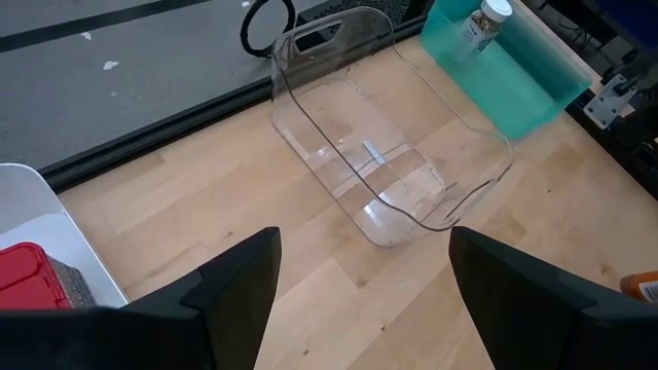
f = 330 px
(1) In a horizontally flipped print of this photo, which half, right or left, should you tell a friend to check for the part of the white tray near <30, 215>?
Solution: right
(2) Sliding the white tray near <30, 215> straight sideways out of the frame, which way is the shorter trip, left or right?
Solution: left
